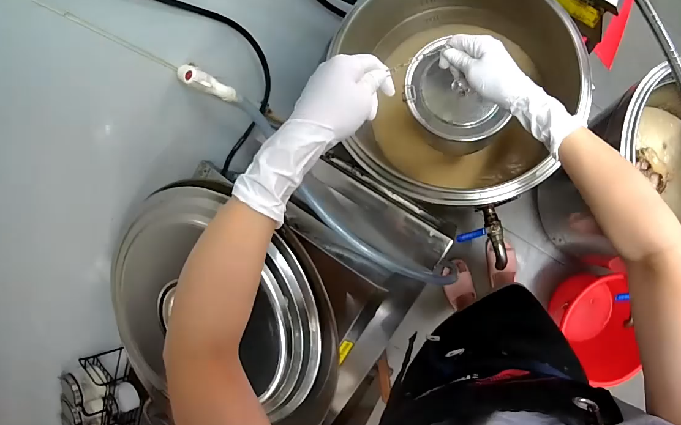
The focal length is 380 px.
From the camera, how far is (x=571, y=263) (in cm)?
116.5

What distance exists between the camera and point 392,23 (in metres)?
0.68

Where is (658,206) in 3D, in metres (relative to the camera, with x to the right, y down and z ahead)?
(0.273, -0.002, 0.241)

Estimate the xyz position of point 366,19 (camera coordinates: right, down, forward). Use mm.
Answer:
(36, -349, 619)

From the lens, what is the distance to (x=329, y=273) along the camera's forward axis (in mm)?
630

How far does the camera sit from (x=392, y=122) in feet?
2.91

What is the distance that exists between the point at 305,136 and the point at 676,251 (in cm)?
33.4

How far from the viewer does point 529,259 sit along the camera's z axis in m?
1.23

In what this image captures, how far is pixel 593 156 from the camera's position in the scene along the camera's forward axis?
0.952ft

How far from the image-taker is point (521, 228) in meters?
1.22

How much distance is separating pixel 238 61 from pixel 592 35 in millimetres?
732

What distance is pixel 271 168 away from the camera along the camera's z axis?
0.30 meters

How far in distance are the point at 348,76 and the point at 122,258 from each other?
518 mm

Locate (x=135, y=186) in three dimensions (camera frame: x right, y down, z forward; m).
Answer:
(-0.377, -0.043, 0.613)

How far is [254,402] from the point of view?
0.28 m
